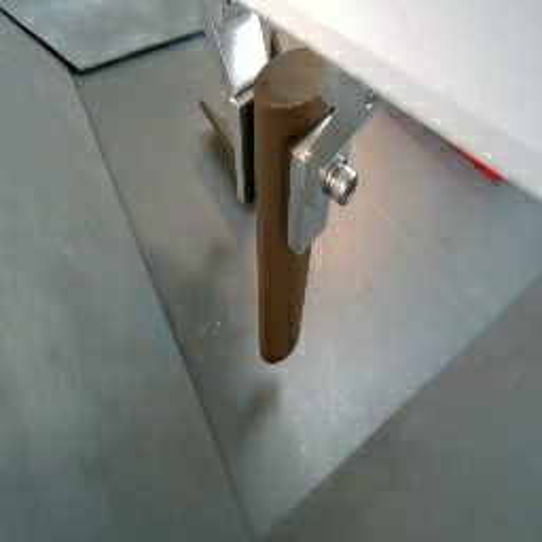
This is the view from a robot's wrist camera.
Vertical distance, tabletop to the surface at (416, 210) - 0.0 cm
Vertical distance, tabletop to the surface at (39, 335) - 8.3 cm
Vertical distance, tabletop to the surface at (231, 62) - 20.5 cm
